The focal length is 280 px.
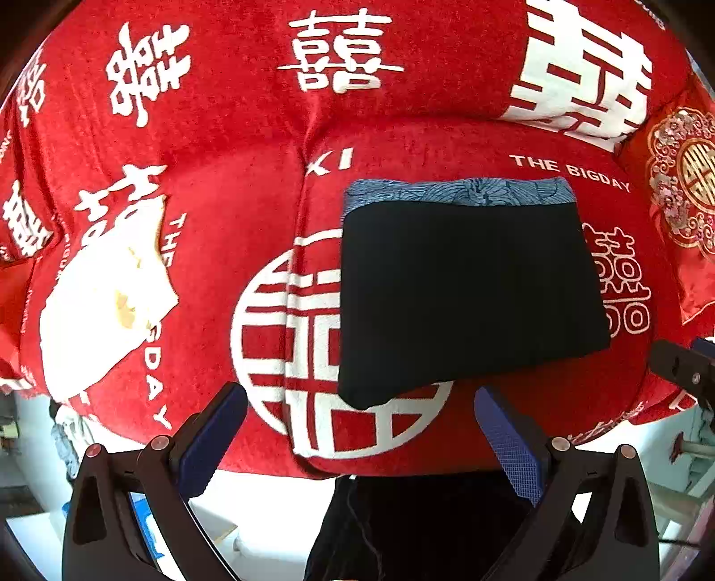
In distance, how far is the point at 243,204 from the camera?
372 millimetres

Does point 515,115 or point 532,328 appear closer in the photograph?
point 532,328

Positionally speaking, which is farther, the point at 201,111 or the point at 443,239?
the point at 201,111

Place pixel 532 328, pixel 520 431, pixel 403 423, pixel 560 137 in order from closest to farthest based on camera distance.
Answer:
pixel 520 431, pixel 532 328, pixel 403 423, pixel 560 137

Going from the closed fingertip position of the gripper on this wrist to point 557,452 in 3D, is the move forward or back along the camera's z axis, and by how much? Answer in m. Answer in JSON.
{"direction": "back", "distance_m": 0.071}

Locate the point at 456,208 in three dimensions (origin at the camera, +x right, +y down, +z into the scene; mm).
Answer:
(91, -90, 237)

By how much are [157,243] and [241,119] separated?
244 millimetres

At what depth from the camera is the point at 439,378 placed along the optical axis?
0.211 metres

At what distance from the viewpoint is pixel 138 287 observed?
32.8 cm

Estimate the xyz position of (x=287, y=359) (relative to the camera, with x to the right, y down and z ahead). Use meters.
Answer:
(-0.085, 0.064, 0.311)

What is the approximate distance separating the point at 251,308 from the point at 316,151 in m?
0.283

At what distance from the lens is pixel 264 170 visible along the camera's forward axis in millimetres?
393

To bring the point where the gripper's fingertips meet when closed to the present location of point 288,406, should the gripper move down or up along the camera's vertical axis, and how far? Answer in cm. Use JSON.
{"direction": "down", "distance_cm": 8.4}

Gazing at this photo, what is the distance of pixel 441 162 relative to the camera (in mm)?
351

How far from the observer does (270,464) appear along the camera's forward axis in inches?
11.54

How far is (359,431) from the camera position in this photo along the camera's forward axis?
28.1 cm

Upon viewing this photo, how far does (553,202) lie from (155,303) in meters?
0.521

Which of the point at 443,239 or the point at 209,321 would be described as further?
the point at 209,321

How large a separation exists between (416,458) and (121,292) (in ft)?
1.618

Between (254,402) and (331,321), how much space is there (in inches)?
5.32

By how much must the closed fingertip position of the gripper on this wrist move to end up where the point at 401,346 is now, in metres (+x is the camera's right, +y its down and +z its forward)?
(0.034, -0.001, 0.088)

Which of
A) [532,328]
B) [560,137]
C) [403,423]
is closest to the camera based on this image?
[532,328]

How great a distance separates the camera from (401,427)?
0.274m

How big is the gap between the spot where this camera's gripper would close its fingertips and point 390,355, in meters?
0.092

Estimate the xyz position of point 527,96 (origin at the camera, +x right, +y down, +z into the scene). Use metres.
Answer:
(0.268, -0.330, 0.283)

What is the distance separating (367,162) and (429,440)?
1.245ft

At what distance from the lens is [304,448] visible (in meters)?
0.291
